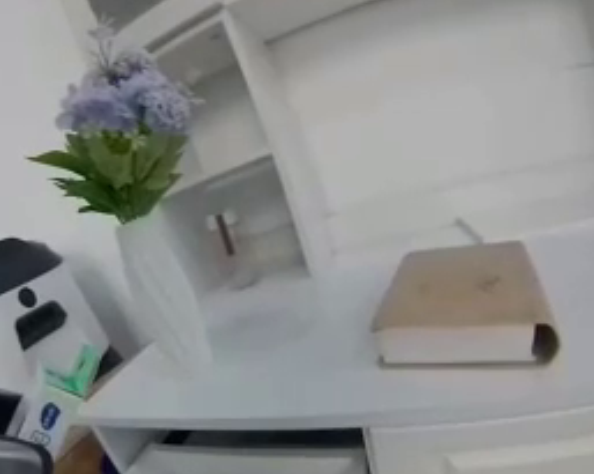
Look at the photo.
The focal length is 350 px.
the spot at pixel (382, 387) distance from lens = 296 millimetres
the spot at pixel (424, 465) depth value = 265 millimetres
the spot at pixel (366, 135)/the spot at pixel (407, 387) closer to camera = the spot at pixel (407, 387)
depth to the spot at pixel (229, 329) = 519 millimetres
